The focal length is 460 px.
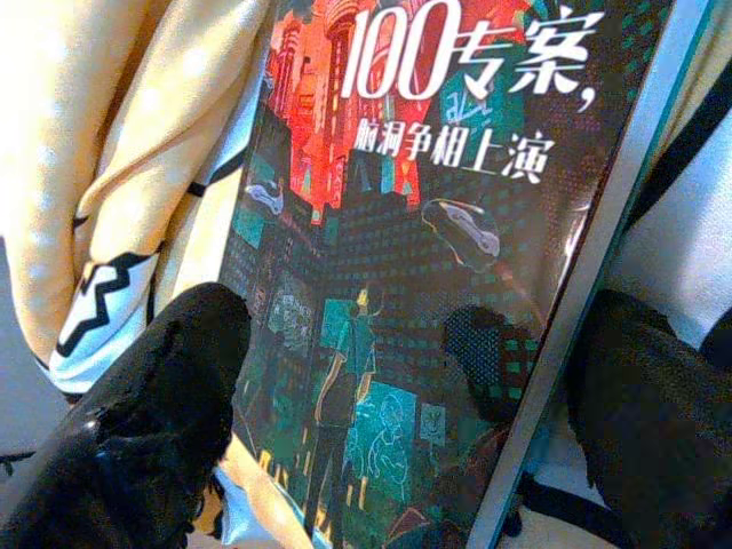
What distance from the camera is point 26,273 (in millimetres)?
245

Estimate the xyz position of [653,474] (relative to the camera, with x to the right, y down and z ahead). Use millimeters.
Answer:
(41, 29, 66)

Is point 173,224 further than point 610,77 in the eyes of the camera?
Yes

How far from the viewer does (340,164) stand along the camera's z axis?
13.1 cm

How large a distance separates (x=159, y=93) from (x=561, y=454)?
7.42 inches

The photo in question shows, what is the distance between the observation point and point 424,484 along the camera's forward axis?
0.10 metres

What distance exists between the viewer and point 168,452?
0.06m

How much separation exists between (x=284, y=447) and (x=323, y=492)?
0.074 feet

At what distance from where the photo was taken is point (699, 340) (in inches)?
3.49

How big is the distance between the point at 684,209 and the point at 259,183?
0.13 m

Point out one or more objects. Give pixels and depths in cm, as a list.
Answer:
- book (434,251): 10.1 cm

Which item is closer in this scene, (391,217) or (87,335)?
(391,217)

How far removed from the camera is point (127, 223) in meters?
0.21

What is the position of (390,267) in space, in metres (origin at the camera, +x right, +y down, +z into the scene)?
(0.006, -0.001, 0.111)

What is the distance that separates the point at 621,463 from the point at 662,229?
0.150 ft

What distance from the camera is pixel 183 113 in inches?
7.47

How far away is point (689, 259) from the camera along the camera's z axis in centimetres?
8.8
